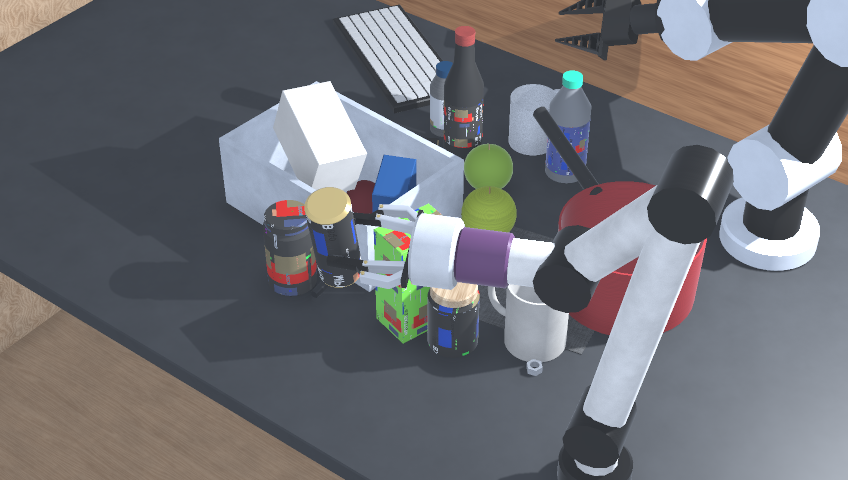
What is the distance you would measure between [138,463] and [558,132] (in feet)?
3.41

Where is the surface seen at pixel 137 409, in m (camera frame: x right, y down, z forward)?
(-0.541, 0.320, 2.602)

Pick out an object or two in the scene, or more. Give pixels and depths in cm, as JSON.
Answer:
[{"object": "mug", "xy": [524, 120], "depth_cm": 214.0}, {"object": "jar", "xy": [453, 320], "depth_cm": 178.5}]

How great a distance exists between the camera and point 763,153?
6.128ft

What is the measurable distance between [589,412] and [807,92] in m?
0.53

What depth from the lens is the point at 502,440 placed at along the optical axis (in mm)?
1727

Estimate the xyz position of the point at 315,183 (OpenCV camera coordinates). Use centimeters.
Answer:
(-15.3, -8.0, 194.7)

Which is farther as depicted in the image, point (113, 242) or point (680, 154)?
point (113, 242)

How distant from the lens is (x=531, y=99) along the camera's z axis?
219.6cm

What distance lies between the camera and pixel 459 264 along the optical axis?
1549 mm

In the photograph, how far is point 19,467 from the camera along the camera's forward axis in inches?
98.21

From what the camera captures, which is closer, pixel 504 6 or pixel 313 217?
pixel 313 217

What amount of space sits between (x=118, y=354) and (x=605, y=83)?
43.00 inches

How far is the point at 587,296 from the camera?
152.2cm

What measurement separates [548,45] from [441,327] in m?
0.79

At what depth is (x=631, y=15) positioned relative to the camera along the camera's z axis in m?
2.09

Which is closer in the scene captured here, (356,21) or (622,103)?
(622,103)

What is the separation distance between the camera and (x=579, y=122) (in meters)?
2.05
